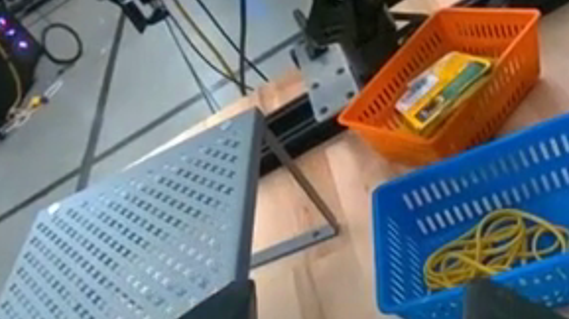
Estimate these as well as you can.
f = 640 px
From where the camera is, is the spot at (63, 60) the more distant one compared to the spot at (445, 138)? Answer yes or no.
yes
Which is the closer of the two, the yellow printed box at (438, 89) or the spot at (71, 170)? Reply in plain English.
The nearer one is the yellow printed box at (438, 89).
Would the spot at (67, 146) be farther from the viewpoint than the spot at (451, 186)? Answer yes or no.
yes
